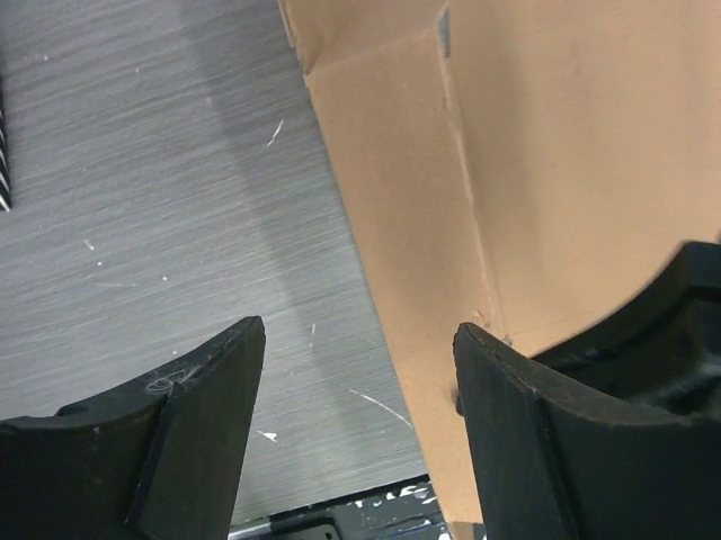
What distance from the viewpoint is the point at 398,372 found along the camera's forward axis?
0.22m

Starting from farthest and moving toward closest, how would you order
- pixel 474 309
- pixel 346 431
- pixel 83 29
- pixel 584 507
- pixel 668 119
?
pixel 346 431 > pixel 668 119 > pixel 83 29 > pixel 474 309 > pixel 584 507

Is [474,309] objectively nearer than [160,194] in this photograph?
Yes

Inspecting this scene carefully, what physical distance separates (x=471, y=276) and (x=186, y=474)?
12.5 centimetres

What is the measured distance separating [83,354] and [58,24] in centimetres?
27.5

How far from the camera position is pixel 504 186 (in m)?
0.37

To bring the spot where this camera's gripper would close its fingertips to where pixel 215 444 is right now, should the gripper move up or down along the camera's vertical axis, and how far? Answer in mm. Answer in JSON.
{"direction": "down", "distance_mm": 23}

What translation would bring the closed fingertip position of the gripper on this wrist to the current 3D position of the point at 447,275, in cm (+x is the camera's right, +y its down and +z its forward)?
(3.8, -1.6, 3.1)

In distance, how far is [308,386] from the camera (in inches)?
16.87

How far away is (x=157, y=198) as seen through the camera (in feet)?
1.19

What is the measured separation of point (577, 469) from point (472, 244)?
11.3 cm

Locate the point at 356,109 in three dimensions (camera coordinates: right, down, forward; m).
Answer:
(-0.002, -0.058, 0.159)

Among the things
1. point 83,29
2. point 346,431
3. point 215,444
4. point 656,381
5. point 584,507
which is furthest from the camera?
point 346,431

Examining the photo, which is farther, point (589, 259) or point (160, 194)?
point (589, 259)

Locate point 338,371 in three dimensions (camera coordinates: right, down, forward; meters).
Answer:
(-0.022, 0.096, 0.425)

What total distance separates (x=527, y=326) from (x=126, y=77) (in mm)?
400

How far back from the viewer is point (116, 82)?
1.093ft

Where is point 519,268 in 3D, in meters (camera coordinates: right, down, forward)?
(0.143, -0.003, 0.397)

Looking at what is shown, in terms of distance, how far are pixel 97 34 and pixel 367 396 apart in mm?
377

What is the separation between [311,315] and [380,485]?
213mm

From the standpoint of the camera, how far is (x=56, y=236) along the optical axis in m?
0.37

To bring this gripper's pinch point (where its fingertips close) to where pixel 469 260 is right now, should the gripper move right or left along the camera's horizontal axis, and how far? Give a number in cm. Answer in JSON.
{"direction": "right", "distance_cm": 4.4}

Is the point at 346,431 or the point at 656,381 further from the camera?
the point at 346,431

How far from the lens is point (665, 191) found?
0.38m

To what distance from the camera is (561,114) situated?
355 millimetres

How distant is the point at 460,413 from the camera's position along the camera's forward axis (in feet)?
0.72

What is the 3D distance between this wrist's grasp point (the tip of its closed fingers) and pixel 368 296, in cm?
25.1
